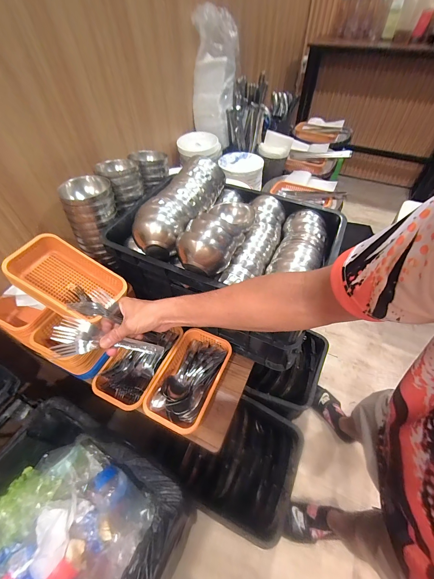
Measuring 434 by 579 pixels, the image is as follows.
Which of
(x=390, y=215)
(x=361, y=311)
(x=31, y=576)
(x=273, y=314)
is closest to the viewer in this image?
(x=361, y=311)

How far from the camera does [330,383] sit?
1.325 meters

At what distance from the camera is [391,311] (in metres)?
0.277

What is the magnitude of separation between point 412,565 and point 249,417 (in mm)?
588

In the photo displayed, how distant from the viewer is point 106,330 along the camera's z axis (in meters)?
0.469

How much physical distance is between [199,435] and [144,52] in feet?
3.517

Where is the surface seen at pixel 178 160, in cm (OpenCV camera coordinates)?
(-15.7, -52.8, 105.7)

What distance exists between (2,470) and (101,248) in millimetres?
590

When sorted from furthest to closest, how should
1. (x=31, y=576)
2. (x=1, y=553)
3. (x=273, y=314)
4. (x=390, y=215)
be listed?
(x=390, y=215)
(x=1, y=553)
(x=31, y=576)
(x=273, y=314)

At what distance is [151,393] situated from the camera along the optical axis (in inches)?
22.93

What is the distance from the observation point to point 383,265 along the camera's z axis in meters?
0.250

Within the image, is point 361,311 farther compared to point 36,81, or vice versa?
point 36,81

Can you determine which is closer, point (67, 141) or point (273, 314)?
point (273, 314)

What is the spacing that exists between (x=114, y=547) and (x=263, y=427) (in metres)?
0.555

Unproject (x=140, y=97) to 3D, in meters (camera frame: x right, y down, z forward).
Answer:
(-0.242, -0.609, 0.822)

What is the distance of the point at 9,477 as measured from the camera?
644 mm

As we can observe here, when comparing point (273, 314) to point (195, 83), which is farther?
point (195, 83)

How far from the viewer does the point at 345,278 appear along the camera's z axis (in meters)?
0.293

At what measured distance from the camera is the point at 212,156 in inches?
41.41

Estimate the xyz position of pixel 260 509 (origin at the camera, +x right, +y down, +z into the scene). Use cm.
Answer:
(13.9, 70.7, 83.4)

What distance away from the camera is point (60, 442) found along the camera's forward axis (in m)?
0.703

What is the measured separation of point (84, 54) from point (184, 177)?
39.8 cm

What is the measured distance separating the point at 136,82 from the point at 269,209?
1.914ft
